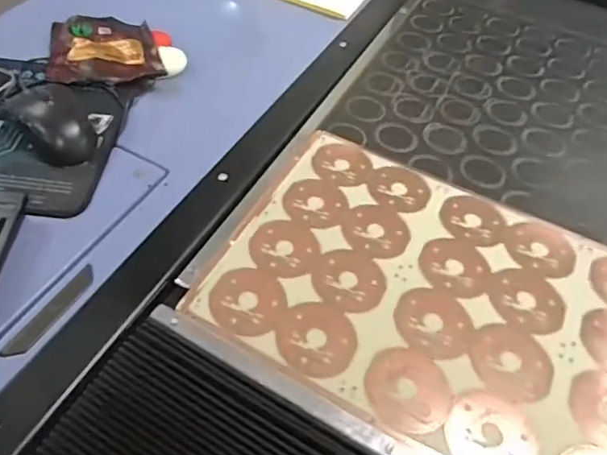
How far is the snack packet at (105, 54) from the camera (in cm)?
62.1
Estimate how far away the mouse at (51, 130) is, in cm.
50.7
